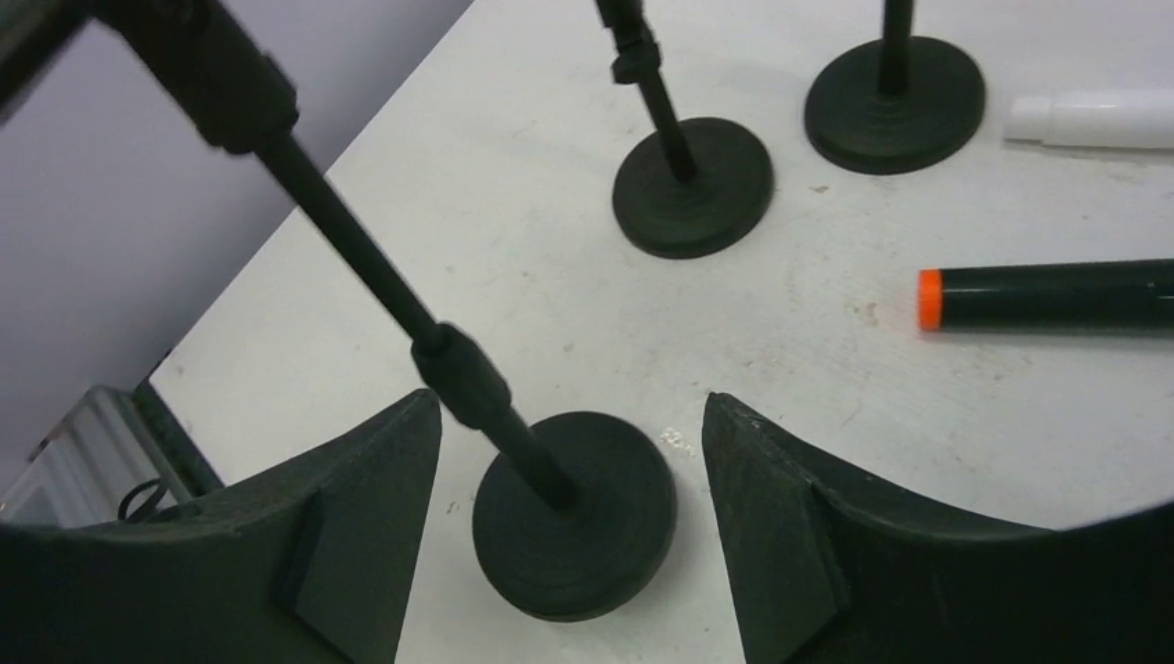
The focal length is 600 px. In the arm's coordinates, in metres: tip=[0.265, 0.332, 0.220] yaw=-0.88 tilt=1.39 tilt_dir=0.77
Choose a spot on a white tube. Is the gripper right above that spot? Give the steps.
White tube: pixel (1098, 118)
Spot straight below the gripper: (719, 543)
Error right in the image ≈ 0.237 m
Error up in the image ≈ 0.206 m
Image right, in the arm's axes = (cos(yaw), sin(yaw)) = (cos(-0.88), sin(-0.88)) = (0.637, -0.771)
Image up, in the arm's axes = (-sin(yaw), cos(yaw)) = (0.771, 0.637)
Move = error right · image right + error up · image up = 0.237 · (0.637, -0.771) + 0.206 · (0.771, 0.637) = (0.310, -0.052) m
New position = tip + move = (0.265, 0.332) + (0.310, -0.052) = (0.575, 0.280) m
Length of the move = √(0.310² + (-0.052)²) = 0.314 m
Lined up (within 0.02 m)? 0.314 ≥ 0.02, so no
